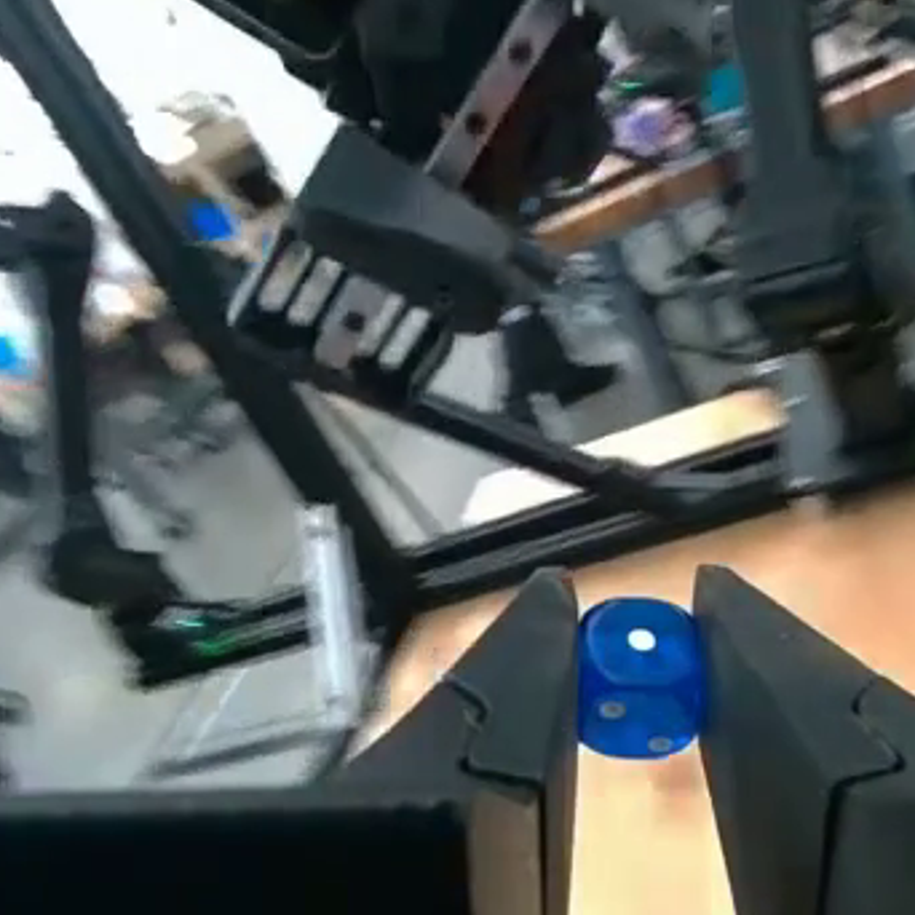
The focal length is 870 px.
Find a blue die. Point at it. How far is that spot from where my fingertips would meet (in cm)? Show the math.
Where the fingertips would meet: at (643, 610), depth ≈ 10.9 cm
Blue die: at (638, 686), depth ≈ 9.0 cm
Ahead = object depth − fingertip depth = 9.0 − 10.9 = -1.9 cm
Right of the fingertips ≈ -0.2 cm
Down from the fingertips ≈ 0.5 cm
Distance = √(ahead² + right² + down²) = √((-1.9)² + (-0.2)² + 0.5²) = 2.0 cm
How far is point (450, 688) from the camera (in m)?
0.072
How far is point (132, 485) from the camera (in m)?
3.963
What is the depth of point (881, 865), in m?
0.057
